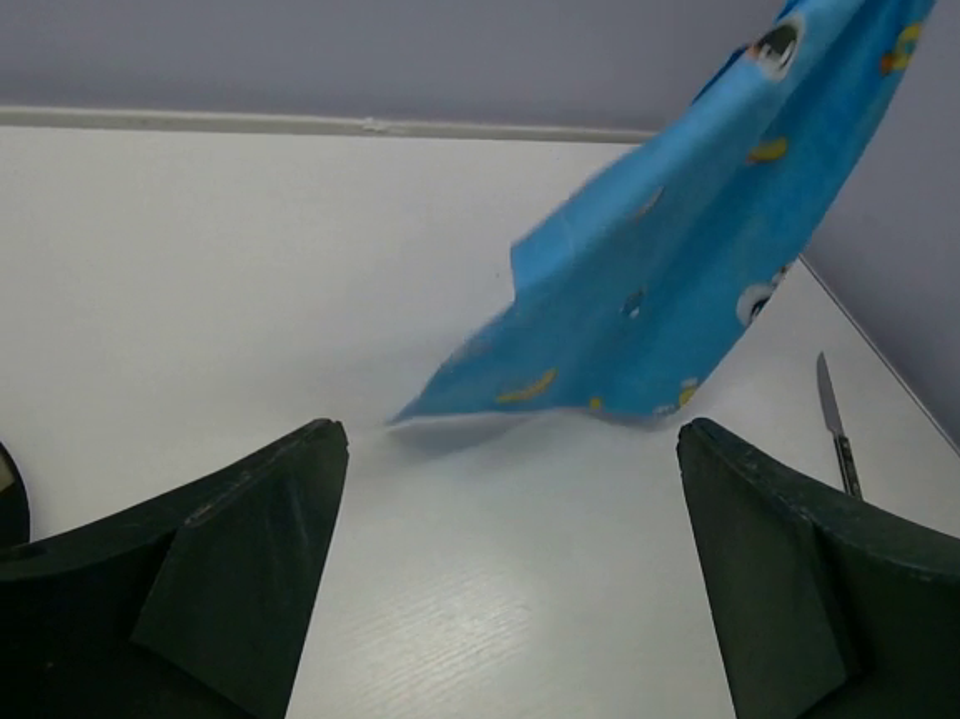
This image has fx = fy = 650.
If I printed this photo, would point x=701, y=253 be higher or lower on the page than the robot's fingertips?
Higher
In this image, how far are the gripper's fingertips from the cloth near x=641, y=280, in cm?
Approximately 27.5 cm
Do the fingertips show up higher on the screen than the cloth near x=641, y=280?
No
